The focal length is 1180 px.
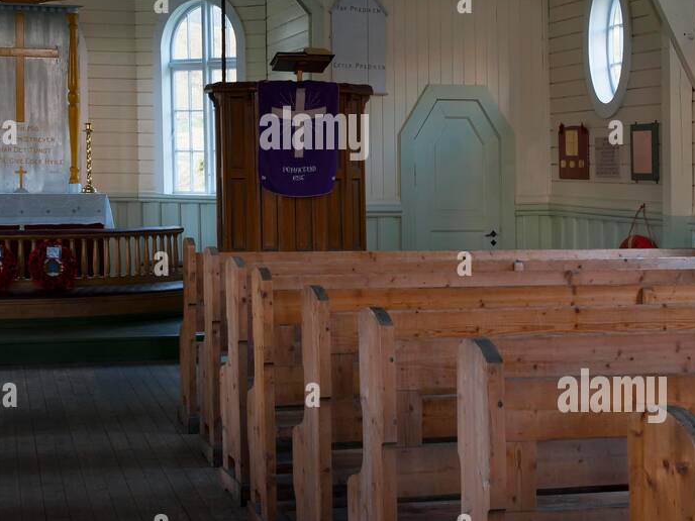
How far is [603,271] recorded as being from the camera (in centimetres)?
535

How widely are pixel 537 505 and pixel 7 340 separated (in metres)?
5.74

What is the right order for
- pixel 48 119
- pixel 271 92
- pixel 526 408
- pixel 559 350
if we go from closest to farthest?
pixel 526 408, pixel 559 350, pixel 271 92, pixel 48 119

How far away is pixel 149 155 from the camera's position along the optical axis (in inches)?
512

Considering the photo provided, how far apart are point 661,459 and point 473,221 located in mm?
8744

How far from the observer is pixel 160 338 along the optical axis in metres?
8.04

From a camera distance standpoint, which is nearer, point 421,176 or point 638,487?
point 638,487

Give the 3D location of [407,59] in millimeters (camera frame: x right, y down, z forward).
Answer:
(516, -1728, 10073)

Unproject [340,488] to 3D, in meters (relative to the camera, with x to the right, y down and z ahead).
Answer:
(-0.02, 0.77, 4.07)

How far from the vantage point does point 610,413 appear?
2419mm

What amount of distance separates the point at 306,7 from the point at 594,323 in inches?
264

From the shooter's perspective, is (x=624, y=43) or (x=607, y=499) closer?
(x=607, y=499)

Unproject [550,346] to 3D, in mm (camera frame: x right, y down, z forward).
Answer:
(498, 211, 2952)

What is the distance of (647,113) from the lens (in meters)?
8.75

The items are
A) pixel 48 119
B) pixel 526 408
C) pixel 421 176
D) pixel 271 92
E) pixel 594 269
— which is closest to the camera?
pixel 526 408

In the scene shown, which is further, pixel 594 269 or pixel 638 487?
pixel 594 269

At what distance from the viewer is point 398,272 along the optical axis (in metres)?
5.18

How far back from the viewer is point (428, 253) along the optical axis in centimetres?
612

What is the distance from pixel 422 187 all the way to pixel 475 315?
6.74 meters

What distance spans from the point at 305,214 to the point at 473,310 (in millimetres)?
4464

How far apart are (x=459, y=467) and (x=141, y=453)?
2.70 m

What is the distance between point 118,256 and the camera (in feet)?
29.0

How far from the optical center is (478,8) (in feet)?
33.7
